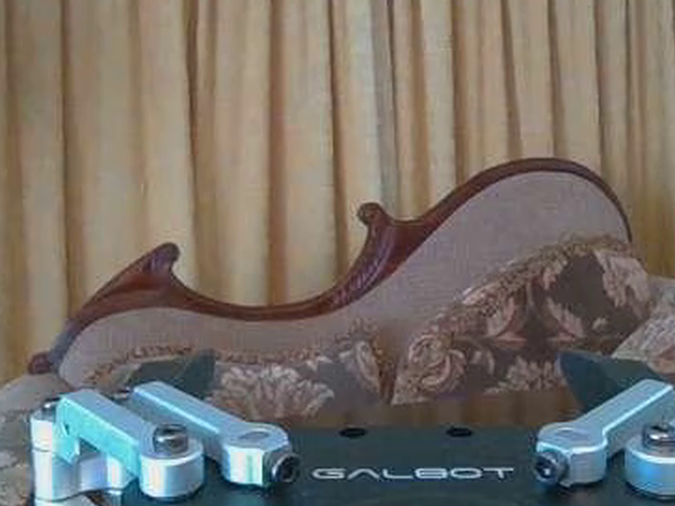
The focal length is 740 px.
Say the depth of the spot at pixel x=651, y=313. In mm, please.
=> 1874 mm.
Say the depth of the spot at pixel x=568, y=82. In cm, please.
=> 269.6 cm.
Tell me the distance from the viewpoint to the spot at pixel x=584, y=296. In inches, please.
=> 72.8 in.
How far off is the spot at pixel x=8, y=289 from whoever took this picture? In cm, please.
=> 232.9 cm.
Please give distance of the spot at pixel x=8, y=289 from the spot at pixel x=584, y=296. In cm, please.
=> 172.6 cm.
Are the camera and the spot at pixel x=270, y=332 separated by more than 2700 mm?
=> No.
